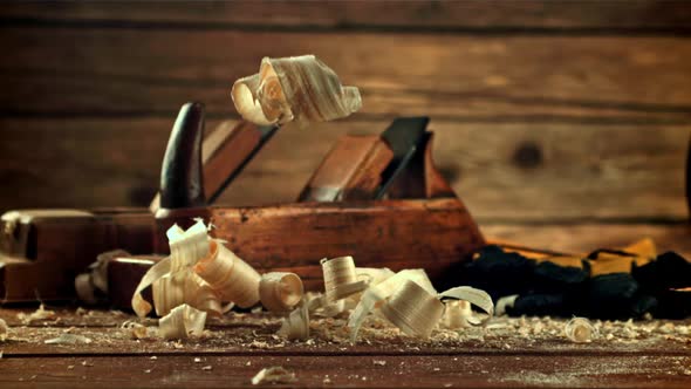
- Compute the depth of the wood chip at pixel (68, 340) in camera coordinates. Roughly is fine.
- 79 cm.
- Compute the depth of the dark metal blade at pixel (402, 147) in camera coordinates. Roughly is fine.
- 100 cm.
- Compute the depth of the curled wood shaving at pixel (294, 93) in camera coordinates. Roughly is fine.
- 85 cm.
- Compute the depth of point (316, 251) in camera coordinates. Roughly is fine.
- 95 cm.
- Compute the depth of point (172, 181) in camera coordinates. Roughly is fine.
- 92 cm.
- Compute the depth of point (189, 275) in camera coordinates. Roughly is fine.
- 86 cm.
